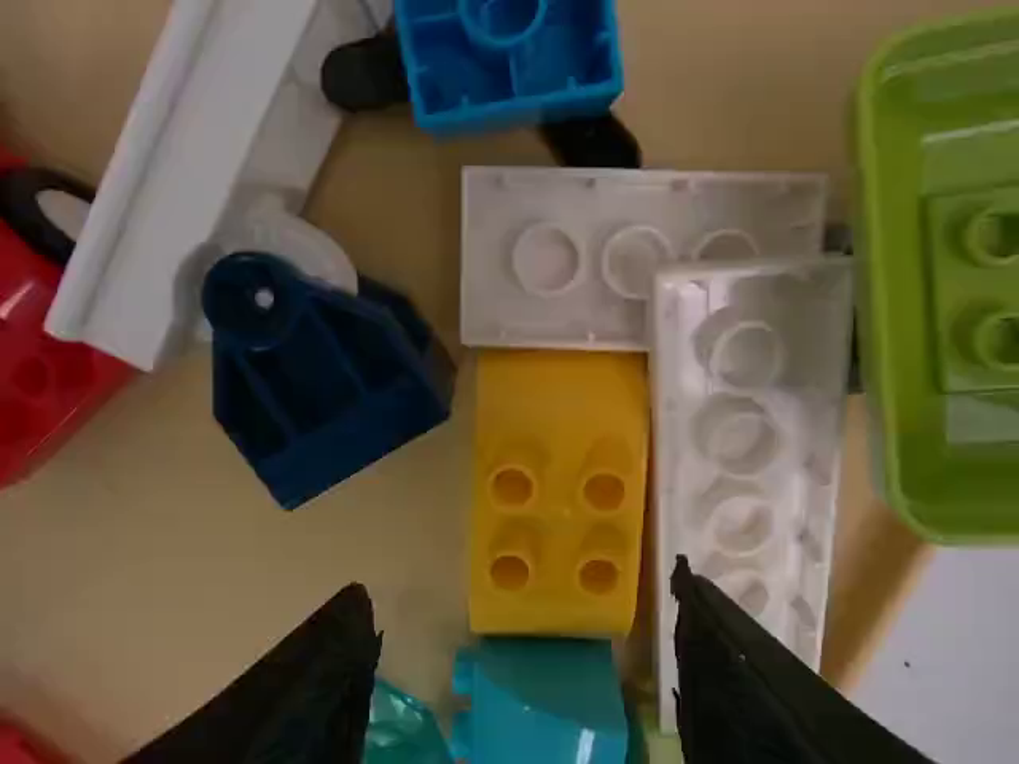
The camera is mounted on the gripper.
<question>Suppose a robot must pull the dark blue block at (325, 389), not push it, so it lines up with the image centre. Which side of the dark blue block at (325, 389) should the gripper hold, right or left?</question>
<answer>right</answer>
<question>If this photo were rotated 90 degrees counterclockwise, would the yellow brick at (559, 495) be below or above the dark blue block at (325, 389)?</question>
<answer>above</answer>
